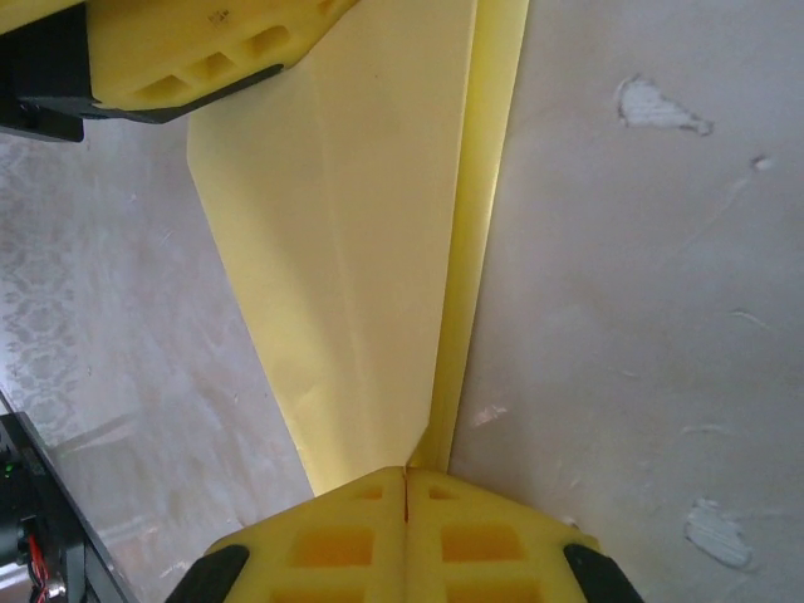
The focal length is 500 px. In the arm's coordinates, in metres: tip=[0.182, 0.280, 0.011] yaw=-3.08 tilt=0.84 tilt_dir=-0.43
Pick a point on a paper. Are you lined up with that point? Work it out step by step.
Paper: at (364, 251)
Spot straight below the gripper: (419, 486)
Error right in the picture ≈ -0.013 m
Error up in the picture ≈ 0.045 m
Picture right, in the arm's axes = (cos(yaw), sin(yaw)) = (cos(-3.08), sin(-3.08)) = (-0.998, -0.062)
Picture up, in the arm's axes = (-sin(yaw), cos(yaw)) = (0.062, -0.998)
Move = error right × picture right + error up × picture up = -0.013 × (-0.998, -0.062) + 0.045 × (0.062, -0.998) = (0.016, -0.044) m
Target = tip + move = (0.182, 0.280) + (0.016, -0.044) = (0.198, 0.236) m
Distance to move = √(0.016² + (-0.044)²) = 0.047 m
Lined up (within 0.02 m)? 0.047 ≥ 0.02, so no
